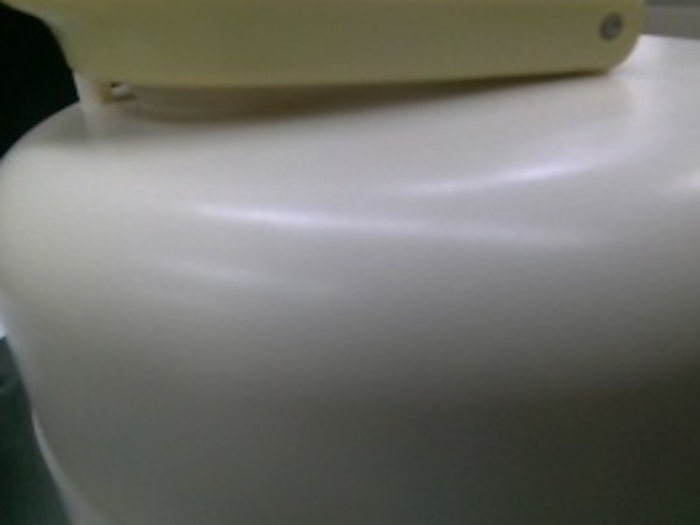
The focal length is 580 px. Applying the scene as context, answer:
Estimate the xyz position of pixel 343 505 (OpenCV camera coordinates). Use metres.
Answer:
(-0.001, 0.021, 0.049)

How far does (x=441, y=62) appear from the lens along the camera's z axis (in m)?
0.061

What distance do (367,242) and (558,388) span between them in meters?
0.019

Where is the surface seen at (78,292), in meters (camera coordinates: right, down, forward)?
(-0.025, 0.003, 0.052)

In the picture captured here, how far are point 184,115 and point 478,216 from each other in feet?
0.116

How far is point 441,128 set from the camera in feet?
0.194

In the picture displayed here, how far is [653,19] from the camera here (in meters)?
1.110

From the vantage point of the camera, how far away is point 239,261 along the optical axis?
4.9 centimetres

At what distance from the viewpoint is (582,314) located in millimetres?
45

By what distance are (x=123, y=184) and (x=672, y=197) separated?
0.051 metres

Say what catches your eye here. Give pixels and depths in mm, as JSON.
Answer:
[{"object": "pale yellow lever", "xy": [324, 25], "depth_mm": 56}, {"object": "lid", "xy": [457, 303], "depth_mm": 45}]

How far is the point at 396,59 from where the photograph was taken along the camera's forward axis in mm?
60

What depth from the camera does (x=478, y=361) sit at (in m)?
0.045

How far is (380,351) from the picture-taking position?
4.5 centimetres

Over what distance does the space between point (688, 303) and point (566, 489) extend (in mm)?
18
